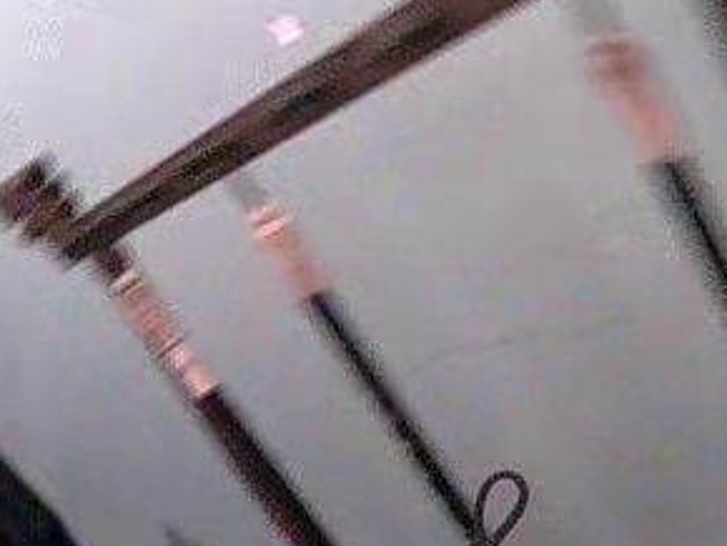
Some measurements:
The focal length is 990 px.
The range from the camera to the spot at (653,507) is twenty inches.
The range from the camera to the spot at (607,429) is nineteen inches.
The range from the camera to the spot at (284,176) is twenty-one inches.
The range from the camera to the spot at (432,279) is twenty inches.
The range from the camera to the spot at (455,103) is seventeen inches.
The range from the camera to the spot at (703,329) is seventeen inches.
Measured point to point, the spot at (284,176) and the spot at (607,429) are eight inches apart.
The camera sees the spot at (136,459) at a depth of thirty-two inches.
